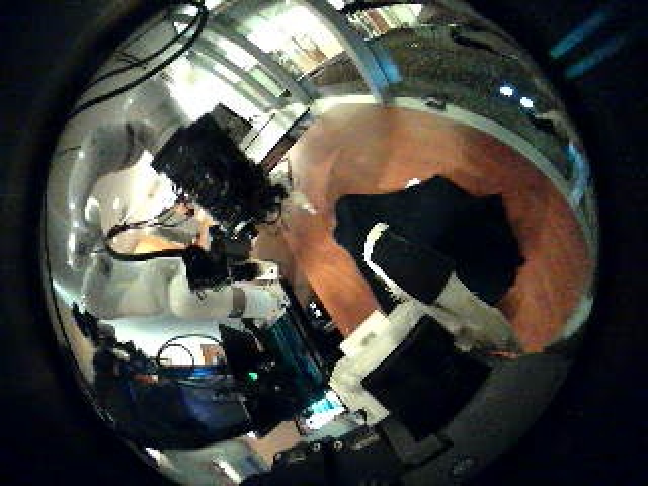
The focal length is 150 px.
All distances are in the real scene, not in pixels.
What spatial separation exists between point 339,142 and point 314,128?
25.2 centimetres

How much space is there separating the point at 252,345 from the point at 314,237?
491 mm

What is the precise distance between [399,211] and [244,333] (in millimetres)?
656

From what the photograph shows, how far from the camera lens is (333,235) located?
34.7 cm

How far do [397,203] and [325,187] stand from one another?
0.24 meters

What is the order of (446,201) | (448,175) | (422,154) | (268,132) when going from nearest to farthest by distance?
(446,201)
(448,175)
(422,154)
(268,132)

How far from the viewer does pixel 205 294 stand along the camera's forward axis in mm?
317

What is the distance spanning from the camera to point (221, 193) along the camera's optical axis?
0.15 metres

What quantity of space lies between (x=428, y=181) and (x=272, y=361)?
676 mm

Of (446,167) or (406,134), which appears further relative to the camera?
(406,134)

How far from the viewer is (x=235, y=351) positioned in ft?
1.24

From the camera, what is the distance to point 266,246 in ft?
5.98

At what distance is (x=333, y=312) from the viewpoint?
0.32 m

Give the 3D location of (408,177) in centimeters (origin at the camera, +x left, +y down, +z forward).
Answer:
(-20.7, -14.4, 31.0)

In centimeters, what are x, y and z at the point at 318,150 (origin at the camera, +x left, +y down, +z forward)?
(0.0, -34.4, 54.7)

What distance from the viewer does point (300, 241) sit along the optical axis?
0.45 m

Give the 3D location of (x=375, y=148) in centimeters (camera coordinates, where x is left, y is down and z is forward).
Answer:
(-16.4, -26.2, 38.8)

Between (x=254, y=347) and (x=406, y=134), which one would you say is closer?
(x=406, y=134)

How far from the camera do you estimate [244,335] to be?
48.9 cm

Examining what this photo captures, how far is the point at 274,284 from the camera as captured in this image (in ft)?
1.71

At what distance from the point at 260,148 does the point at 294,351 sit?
4.365 ft

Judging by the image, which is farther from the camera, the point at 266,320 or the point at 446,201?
the point at 266,320

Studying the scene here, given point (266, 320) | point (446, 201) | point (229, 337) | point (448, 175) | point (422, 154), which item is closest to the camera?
point (446, 201)
